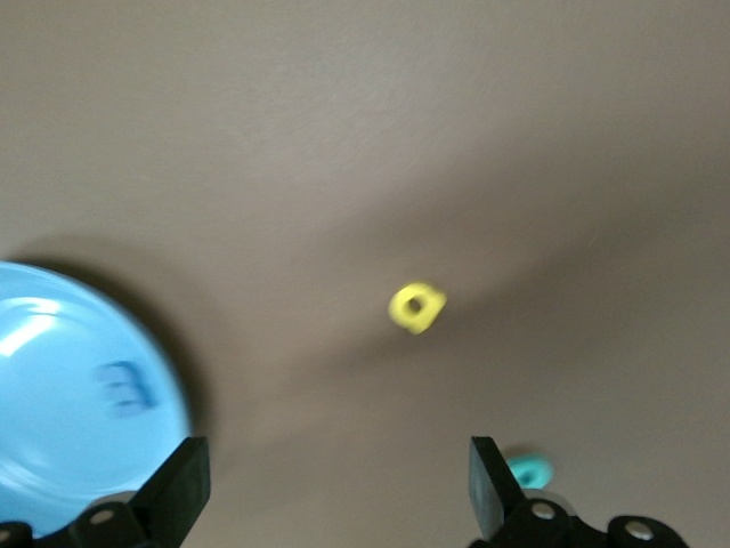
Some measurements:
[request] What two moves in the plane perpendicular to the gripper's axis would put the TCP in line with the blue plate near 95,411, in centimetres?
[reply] left 17.1; down 3.6
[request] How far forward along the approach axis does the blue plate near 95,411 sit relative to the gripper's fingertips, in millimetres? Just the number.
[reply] 122
